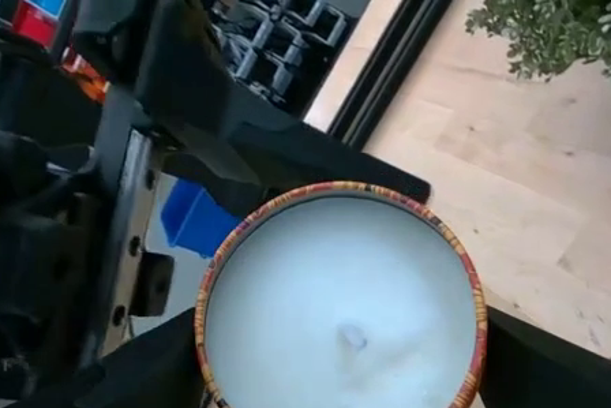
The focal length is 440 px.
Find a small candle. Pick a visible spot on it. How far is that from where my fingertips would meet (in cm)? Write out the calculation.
Where the fingertips would meet: pixel (335, 322), depth ≈ 10.9 cm
Small candle: pixel (340, 311), depth ≈ 8.9 cm
Forward = object depth - fingertip depth = 8.9 - 10.9 = -2.0 cm
Right of the fingertips ≈ -0.1 cm
Down from the fingertips ≈ -0.5 cm
Straight-line distance = √(forward² + right² + down²) = √((-2.0)² + (-0.1)² + (-0.5)²) = 2.1 cm
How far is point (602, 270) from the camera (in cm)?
33.2
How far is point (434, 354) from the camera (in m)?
0.083
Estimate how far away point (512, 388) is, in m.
0.085
